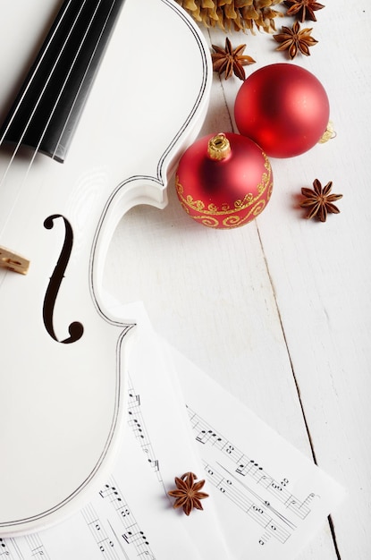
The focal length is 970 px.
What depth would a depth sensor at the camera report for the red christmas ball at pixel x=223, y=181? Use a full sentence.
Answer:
The red christmas ball at pixel x=223, y=181 appears at a camera distance of 583 millimetres.
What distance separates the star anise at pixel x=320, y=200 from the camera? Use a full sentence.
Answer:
The photo places the star anise at pixel x=320, y=200 at a depth of 633 millimetres.
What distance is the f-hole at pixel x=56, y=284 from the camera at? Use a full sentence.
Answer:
The camera's distance to the f-hole at pixel x=56, y=284 comes out to 536 millimetres.
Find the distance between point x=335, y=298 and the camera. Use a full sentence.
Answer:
The distance between the lens and point x=335, y=298 is 626 millimetres.
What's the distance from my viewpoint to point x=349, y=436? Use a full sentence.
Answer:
The camera's distance to point x=349, y=436 comes out to 602 millimetres.
